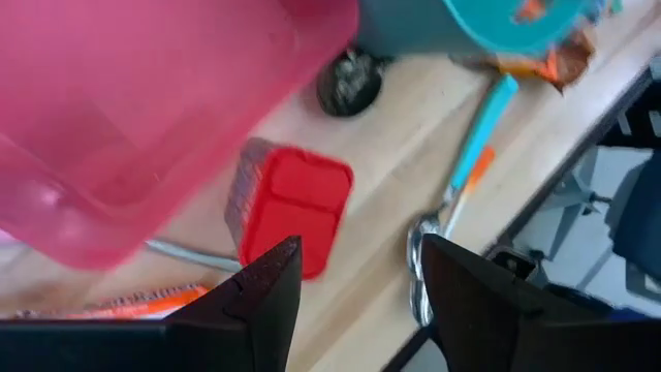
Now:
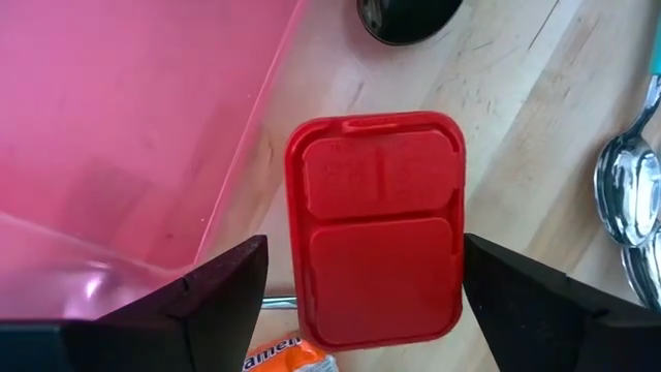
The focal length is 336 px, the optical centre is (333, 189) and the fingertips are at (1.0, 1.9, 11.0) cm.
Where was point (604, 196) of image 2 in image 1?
[411, 244]
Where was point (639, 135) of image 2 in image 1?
[437, 216]
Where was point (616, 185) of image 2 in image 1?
[419, 239]
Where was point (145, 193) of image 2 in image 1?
[116, 141]
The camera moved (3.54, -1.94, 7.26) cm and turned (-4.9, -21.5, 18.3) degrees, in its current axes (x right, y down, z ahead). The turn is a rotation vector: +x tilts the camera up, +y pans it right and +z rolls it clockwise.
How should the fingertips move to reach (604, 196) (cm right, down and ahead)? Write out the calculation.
In image 1: (411, 244)
Lens distortion: small, but there's too little parallax to triangulate reliably
Depth ≈ 16.5 cm
Right of the camera ≈ 13.5 cm
Down from the camera ≈ 0.4 cm
Offset = (right, down, depth) − fingertips = (13.5, 0.4, 16.5) − (1.0, 1.9, 11.0) = (12.5, -1.5, 5.5) cm
Between the fingers? no
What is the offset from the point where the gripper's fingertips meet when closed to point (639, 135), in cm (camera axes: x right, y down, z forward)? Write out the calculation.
In image 1: (437, 216)
Lens distortion: small, but there's too little parallax to triangulate reliably
Depth ≈ 16.8 cm
Right of the camera ≈ 15.6 cm
Down from the camera ≈ -2.7 cm
Offset = (right, down, depth) − fingertips = (15.6, -2.7, 16.8) − (1.0, 1.9, 11.0) = (14.6, -4.6, 5.8) cm
Between the fingers? no
